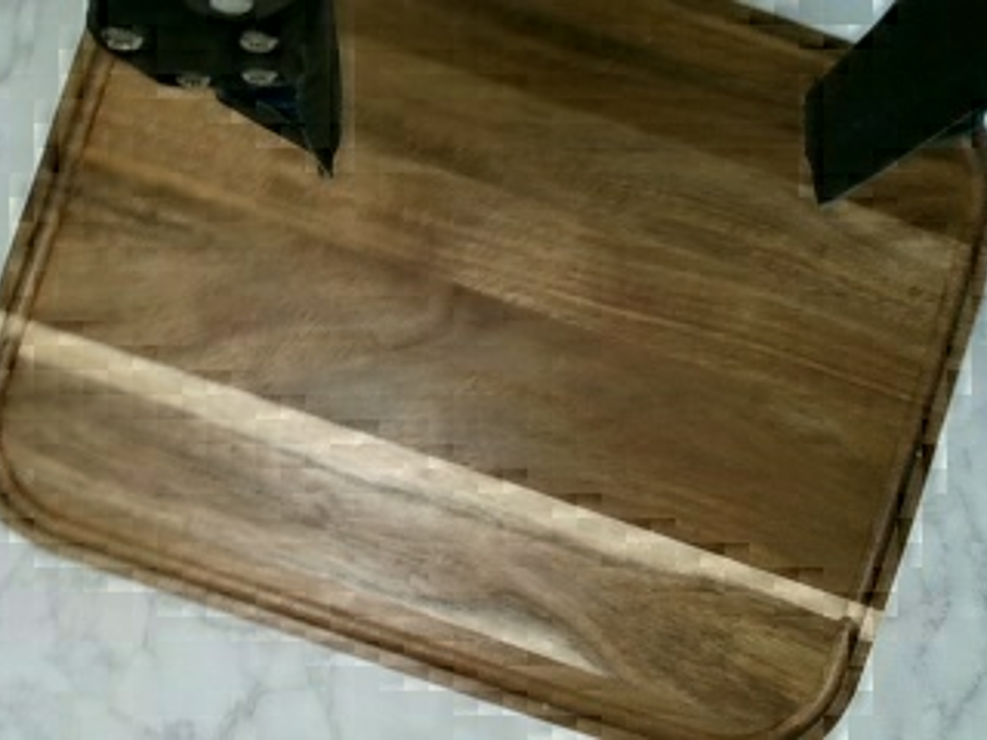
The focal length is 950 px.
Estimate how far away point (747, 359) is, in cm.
40.3
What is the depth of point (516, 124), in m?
0.403
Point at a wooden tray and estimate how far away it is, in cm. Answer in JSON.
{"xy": [482, 405], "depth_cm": 40.0}
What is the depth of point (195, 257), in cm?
39.8
